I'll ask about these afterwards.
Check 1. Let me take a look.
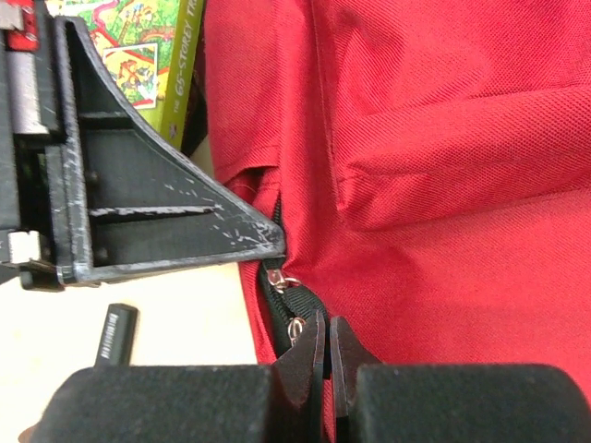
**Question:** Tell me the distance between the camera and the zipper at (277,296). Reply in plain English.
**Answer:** Maybe 18.2 centimeters.

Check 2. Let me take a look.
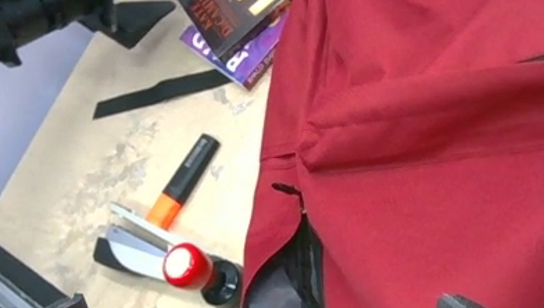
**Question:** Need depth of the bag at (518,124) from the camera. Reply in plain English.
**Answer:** I'd say 36.7 centimeters.

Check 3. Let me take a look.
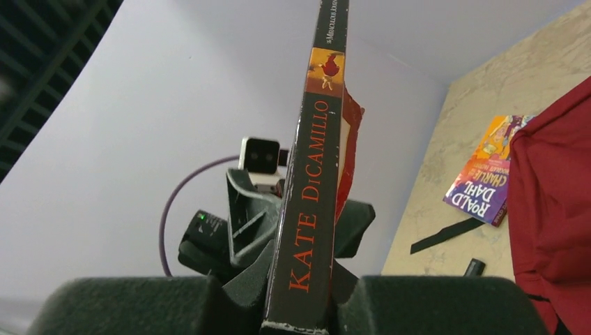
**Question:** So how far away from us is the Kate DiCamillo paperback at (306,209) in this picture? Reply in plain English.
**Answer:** About 8.2 centimeters from the camera.

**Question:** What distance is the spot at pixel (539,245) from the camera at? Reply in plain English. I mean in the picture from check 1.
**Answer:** Maybe 17.8 centimeters.

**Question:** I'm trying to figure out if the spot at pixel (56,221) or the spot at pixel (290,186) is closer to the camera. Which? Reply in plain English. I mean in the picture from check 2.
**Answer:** Closer: the spot at pixel (290,186)

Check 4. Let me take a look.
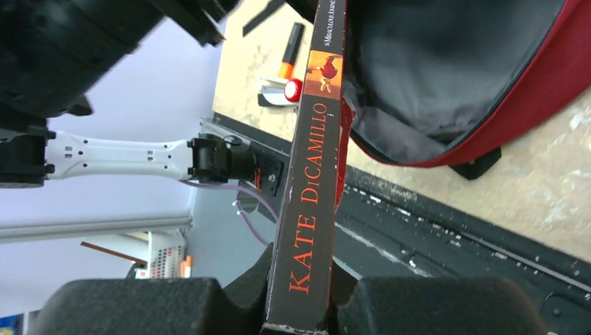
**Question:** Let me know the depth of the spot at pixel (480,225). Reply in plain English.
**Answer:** Looks like 32.1 centimeters.

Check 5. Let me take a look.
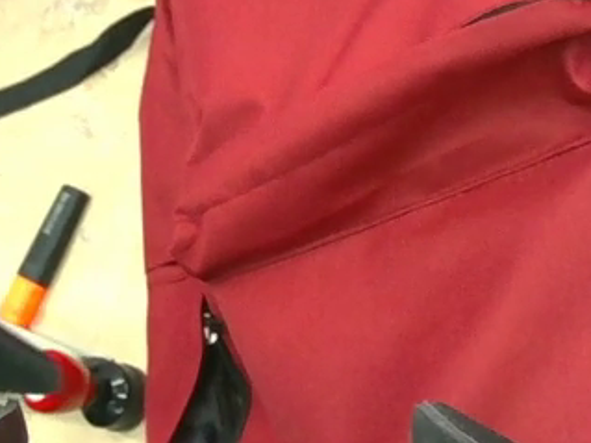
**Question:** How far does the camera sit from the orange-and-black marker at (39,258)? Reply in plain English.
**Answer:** It's roughly 55.6 centimeters from the lens.

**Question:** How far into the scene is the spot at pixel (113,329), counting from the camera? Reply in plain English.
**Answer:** Around 52.1 centimeters.

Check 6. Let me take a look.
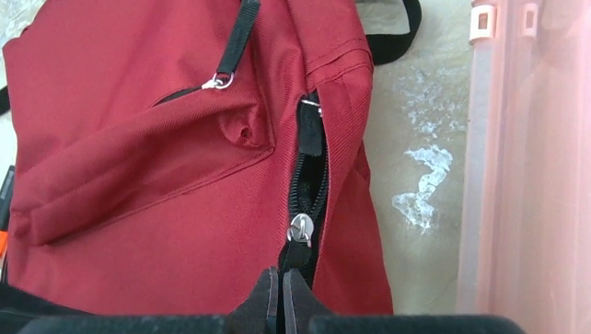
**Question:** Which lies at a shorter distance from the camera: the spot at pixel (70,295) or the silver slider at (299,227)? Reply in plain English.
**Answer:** The silver slider at (299,227) is closest.

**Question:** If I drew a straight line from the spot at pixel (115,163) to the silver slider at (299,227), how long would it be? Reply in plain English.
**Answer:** About 13.0 centimeters, straight-line.

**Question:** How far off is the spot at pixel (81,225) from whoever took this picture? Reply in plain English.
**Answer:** I'd estimate 27.0 centimeters.

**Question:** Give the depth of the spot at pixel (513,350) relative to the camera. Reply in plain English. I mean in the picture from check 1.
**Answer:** 17.7 centimeters or so.

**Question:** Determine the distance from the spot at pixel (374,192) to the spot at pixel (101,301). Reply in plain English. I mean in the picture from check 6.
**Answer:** Roughly 20.7 centimeters.

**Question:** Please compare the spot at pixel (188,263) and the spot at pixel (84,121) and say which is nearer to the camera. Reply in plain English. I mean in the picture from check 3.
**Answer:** Closer: the spot at pixel (188,263)

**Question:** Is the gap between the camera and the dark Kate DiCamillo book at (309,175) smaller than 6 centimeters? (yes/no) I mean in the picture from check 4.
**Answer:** no

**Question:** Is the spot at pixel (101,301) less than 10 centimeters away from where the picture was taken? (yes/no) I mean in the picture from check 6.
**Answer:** no

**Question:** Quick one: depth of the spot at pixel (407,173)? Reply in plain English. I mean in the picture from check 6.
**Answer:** Its depth is about 30.0 centimeters.

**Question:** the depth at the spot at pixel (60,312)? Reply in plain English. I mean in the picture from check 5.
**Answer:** Roughly 55.1 centimeters from the viewpoint.

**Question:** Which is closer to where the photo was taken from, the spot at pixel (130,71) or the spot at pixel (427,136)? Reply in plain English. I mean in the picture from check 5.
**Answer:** The spot at pixel (427,136) sits closer.

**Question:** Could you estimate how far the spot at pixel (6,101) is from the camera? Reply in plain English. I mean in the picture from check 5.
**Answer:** Around 65.3 centimeters.

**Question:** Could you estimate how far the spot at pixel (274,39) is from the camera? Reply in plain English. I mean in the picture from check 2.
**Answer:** It's roughly 60.9 centimeters from the lens.

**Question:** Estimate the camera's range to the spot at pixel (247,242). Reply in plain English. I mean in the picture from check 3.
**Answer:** 27.0 centimeters from the camera.

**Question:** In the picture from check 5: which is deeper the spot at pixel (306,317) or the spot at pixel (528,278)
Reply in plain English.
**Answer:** The spot at pixel (306,317) is further away.

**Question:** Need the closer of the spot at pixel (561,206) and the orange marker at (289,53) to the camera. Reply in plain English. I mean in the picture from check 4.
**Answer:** The spot at pixel (561,206), by the look of it.

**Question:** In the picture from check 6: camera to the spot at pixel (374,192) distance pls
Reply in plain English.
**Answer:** About 30.7 centimeters.

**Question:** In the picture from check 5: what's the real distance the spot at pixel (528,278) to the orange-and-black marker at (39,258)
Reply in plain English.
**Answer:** Somewhere around 37.3 centimeters.

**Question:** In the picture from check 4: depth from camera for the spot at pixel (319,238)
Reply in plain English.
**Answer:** 7.4 centimeters.

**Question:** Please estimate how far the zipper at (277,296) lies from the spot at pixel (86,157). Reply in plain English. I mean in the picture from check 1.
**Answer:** Straight line: 9.5 centimeters.

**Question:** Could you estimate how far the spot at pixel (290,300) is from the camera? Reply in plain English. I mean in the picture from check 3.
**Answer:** 6.9 centimeters or so.

